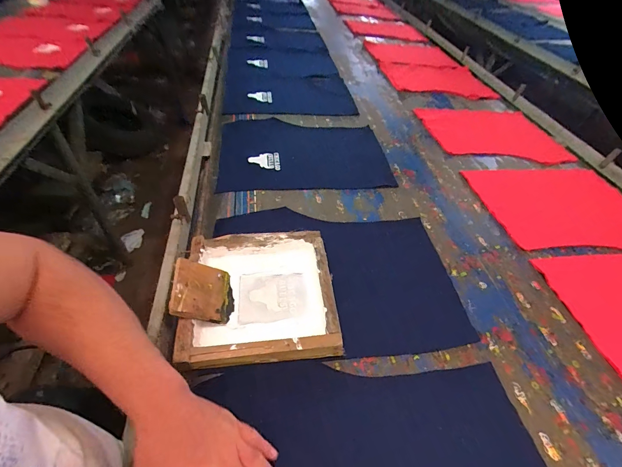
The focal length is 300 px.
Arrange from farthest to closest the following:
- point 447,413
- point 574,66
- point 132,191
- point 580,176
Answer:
point 132,191, point 574,66, point 580,176, point 447,413

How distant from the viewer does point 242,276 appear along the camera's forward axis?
23.21 inches

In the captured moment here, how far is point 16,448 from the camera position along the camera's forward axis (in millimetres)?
244

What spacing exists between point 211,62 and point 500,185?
1.174 metres

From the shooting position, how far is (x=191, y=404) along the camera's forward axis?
1.162 feet

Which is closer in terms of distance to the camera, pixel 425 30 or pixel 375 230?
pixel 375 230

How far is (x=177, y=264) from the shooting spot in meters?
0.518

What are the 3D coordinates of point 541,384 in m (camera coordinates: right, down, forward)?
(0.379, 0.248, 0.501)

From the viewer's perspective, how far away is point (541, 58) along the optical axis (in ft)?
5.263

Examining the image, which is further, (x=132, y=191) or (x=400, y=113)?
(x=132, y=191)

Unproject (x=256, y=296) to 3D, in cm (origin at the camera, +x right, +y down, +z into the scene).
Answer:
(-10.1, 11.7, 56.8)

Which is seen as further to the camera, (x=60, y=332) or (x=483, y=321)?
(x=483, y=321)

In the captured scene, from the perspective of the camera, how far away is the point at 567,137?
1.091 m

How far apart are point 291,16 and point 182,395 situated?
192.4 centimetres

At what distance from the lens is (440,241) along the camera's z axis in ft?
2.289

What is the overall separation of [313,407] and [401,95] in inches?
45.25

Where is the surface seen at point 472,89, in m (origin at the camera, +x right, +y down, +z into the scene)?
(0.735, -0.653, 1.385)

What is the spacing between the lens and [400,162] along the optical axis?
0.902 meters

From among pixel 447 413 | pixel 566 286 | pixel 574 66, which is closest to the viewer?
pixel 447 413

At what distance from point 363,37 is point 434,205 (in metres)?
1.431

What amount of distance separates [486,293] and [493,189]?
0.364 m

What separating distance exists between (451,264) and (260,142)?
0.595 metres

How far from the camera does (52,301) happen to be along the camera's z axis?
0.333 meters
